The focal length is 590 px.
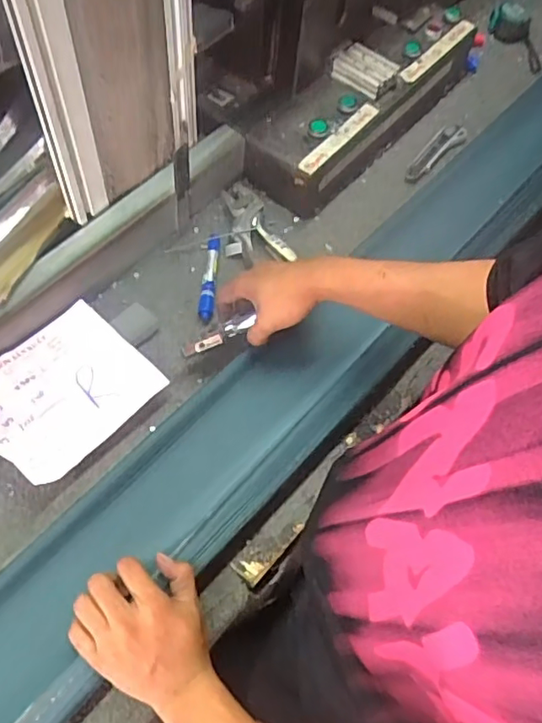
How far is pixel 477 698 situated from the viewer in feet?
0.83

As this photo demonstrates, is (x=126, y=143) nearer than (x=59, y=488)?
No

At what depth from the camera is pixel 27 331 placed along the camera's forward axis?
27.42 inches

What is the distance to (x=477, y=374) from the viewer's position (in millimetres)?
333

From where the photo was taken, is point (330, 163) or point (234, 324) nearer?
point (234, 324)

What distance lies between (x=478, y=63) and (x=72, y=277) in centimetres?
80.2

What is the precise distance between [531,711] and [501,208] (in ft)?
2.47

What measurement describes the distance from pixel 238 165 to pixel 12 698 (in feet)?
2.30

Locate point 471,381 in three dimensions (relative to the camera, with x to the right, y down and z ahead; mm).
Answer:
(114, 12, 338)

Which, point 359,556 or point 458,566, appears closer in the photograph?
point 458,566

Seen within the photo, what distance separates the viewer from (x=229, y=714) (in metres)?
0.47

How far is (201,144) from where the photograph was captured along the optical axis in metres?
0.82

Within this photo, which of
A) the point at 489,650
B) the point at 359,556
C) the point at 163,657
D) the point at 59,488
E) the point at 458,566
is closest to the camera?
the point at 489,650

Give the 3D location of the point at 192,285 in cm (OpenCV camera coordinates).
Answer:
(-10.7, -10.2, 80.8)

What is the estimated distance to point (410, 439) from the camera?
398mm

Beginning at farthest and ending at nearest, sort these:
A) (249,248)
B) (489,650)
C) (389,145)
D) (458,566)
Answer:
(389,145) → (249,248) → (458,566) → (489,650)

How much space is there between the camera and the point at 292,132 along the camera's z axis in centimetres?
84.3

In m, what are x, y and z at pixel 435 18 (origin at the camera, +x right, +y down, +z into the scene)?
(0.260, -0.543, 0.984)

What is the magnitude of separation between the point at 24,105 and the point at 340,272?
360mm

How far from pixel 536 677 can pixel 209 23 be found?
0.83m

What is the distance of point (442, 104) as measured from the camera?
3.341 feet

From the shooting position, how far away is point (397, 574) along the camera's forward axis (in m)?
0.33

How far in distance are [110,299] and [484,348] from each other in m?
0.55
